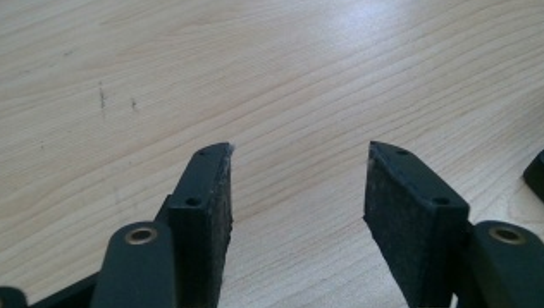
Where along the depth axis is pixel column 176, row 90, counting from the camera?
Measured from the camera, pixel column 176, row 90 is 25.0 cm away.
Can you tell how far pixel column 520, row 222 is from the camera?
The estimated depth of pixel column 520, row 222 from the camera is 16.5 cm.
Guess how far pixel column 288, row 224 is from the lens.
The depth of pixel column 288, row 224 is 18.0 cm.
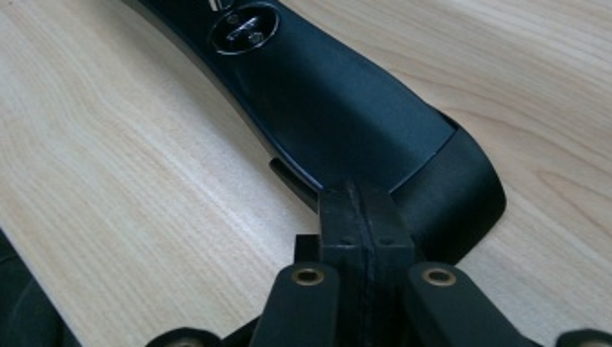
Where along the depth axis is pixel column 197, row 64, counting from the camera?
Measured from the camera, pixel column 197, row 64 is 15.8 cm away.
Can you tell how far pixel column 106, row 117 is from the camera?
The estimated depth of pixel column 106, row 117 from the camera is 15.7 cm.
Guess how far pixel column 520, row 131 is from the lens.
The depth of pixel column 520, row 131 is 13.3 cm.
